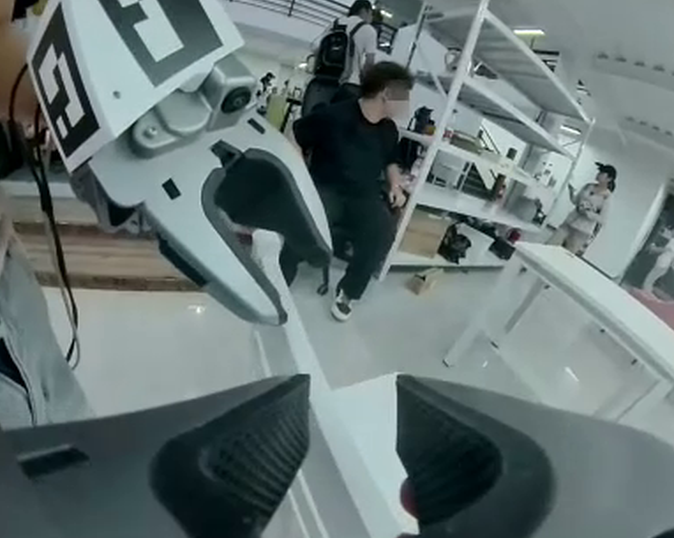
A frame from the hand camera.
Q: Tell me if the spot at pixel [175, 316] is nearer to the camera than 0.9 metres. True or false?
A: false
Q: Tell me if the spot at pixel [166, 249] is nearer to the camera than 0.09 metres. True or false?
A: false
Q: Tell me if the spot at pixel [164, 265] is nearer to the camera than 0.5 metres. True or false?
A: false
